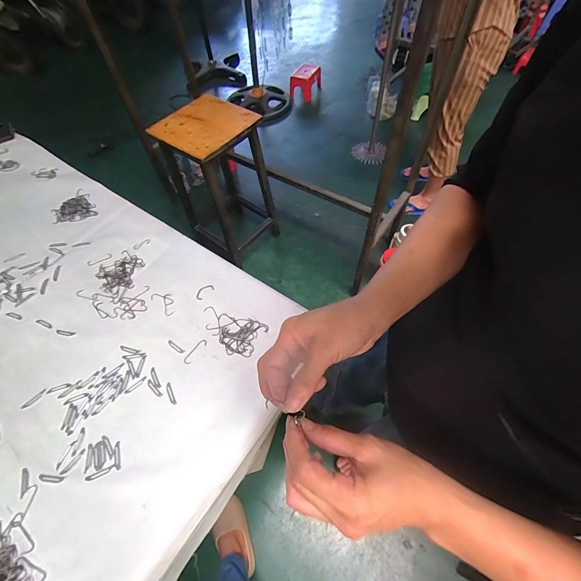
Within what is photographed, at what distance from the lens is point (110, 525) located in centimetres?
35.4

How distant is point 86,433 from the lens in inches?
16.04

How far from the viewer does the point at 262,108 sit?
217.9 cm

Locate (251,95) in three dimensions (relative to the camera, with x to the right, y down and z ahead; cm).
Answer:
(-28.2, -142.5, 222.6)

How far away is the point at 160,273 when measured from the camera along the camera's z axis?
545mm

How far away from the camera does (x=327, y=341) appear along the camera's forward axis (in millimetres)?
249

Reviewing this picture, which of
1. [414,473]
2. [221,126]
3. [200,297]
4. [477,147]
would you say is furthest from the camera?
[221,126]

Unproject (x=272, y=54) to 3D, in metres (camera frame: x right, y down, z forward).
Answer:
(-0.135, -1.767, 2.279)

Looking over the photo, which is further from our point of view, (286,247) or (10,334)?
(286,247)

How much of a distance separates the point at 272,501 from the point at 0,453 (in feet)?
2.734

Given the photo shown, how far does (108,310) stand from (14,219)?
0.349 m

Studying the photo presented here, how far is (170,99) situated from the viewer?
2.352 metres

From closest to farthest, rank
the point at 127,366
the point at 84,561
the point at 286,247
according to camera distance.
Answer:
1. the point at 84,561
2. the point at 127,366
3. the point at 286,247

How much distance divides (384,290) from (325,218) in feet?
4.712

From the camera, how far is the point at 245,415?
41.2 cm

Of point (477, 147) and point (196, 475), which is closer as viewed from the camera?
point (477, 147)

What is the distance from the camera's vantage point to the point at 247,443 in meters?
0.401

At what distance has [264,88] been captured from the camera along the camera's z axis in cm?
223.9

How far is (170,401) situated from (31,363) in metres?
0.228

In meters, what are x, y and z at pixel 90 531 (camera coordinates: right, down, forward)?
(-0.227, 0.273, 0.351)

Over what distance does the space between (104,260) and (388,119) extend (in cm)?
206.4

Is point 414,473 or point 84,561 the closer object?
point 414,473

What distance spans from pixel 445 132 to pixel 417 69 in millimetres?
820
